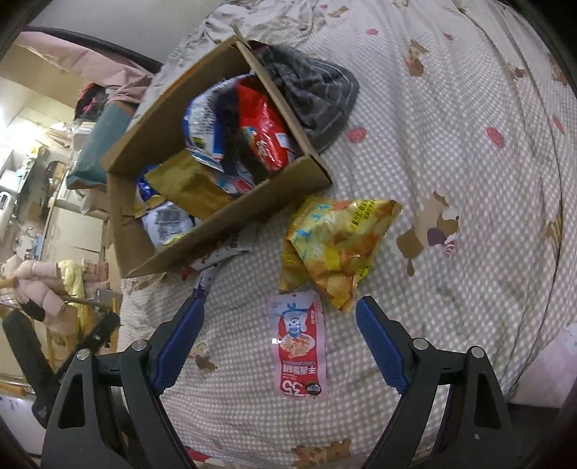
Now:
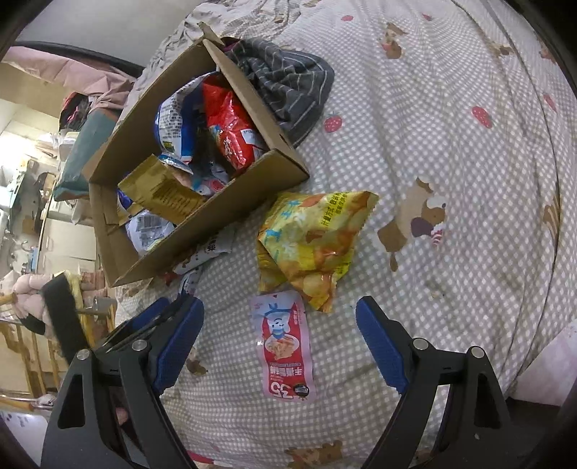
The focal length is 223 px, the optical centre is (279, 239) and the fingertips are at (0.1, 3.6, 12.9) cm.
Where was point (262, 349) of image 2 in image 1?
[277, 347]
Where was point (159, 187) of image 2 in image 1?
[189, 181]
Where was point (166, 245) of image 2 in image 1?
[187, 240]
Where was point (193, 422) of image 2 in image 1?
[197, 418]
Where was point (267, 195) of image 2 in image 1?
[293, 197]
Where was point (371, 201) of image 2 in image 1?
[396, 209]
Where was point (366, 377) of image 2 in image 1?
[378, 376]
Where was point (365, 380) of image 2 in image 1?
[377, 379]
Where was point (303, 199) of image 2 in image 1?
[332, 203]
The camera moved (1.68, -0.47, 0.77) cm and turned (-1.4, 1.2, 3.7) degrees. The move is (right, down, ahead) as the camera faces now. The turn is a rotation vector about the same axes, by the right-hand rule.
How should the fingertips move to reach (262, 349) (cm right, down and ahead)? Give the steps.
In image 1: (277, 347)
Lens distortion: too large to triangulate
Depth by eye ≈ 20.0 cm
Right of the camera ≈ -1.7 cm
Down from the camera ≈ 10.8 cm
From the fingertips = (right, down, depth) - fingertips = (-1.7, 10.8, 20.0) - (0.1, 3.6, 12.9) = (-1.8, 7.2, 7.1) cm
Between the fingers? no
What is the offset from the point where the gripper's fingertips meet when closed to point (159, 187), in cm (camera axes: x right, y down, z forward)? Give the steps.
In image 1: (189, 181)
Lens distortion: too large to triangulate
Depth by eye ≈ 16.4 cm
Right of the camera ≈ -10.1 cm
Down from the camera ≈ -4.4 cm
From the fingertips = (right, down, depth) - fingertips = (-10.1, -4.4, 16.4) - (0.1, 3.6, 12.9) = (-10.2, -8.0, 3.5) cm
Between the fingers? no
